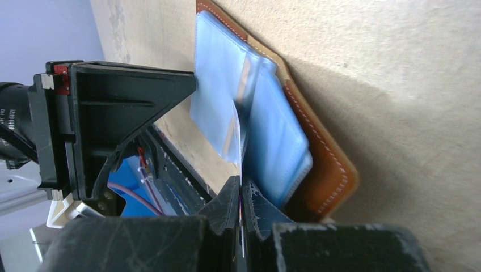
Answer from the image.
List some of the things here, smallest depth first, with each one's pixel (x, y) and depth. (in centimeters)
brown leather wallet: [332, 177]; 10.9 cm
light blue cloth: [239, 103]; 15.2 cm

